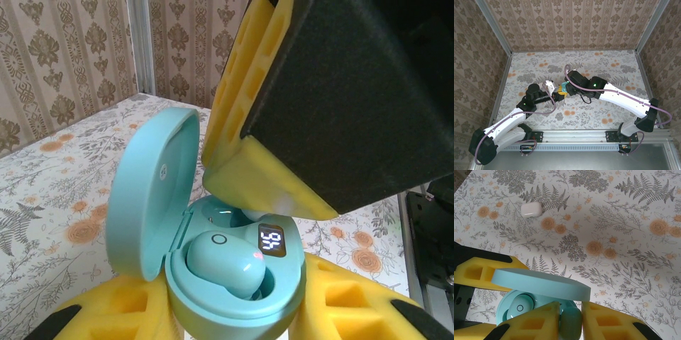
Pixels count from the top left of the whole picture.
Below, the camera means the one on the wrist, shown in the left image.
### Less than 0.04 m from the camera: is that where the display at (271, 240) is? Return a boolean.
false

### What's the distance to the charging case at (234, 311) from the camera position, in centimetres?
approximately 6.1 cm

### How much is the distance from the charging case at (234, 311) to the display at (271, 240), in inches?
approximately 1.1 in

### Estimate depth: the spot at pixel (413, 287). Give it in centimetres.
approximately 35.4 cm

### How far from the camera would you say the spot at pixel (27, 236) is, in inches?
approximately 14.8 in

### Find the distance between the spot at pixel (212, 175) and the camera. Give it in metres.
approximately 0.081 m

